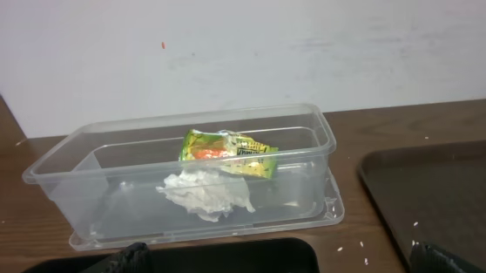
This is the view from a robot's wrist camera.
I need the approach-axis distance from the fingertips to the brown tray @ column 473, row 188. ~238mm.
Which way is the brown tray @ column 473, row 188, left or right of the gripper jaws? Right.
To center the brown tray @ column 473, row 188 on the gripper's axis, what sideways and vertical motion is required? 249mm right; 124mm down.
